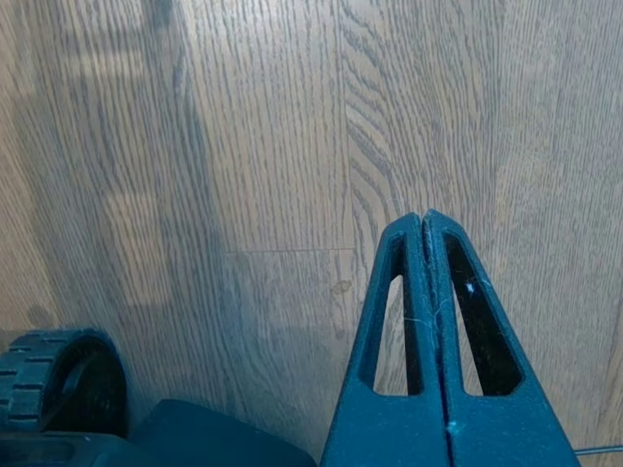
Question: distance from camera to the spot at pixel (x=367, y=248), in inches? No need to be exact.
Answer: Approximately 19 inches.

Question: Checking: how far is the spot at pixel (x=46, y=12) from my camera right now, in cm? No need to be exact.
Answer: Approximately 45 centimeters.

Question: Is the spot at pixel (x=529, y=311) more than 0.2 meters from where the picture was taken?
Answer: Yep.

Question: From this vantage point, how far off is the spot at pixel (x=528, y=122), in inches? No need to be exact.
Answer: Approximately 16 inches.

